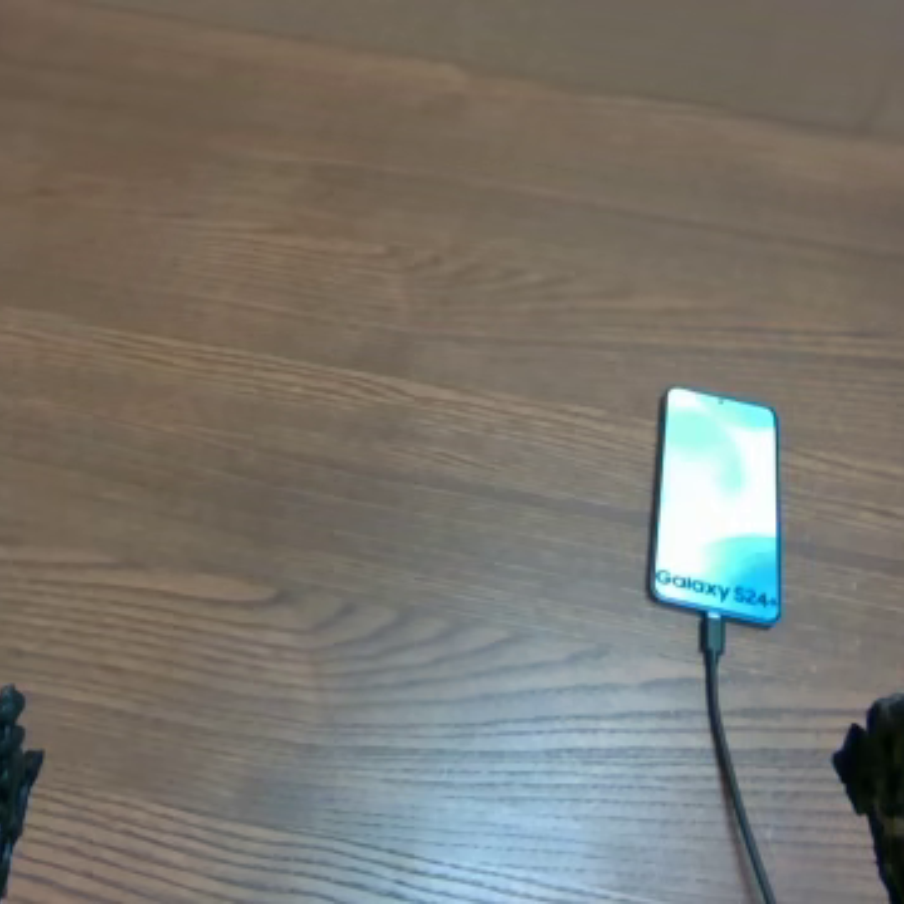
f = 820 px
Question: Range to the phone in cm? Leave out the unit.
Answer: 48.5

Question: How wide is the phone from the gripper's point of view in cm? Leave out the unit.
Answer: 7.8

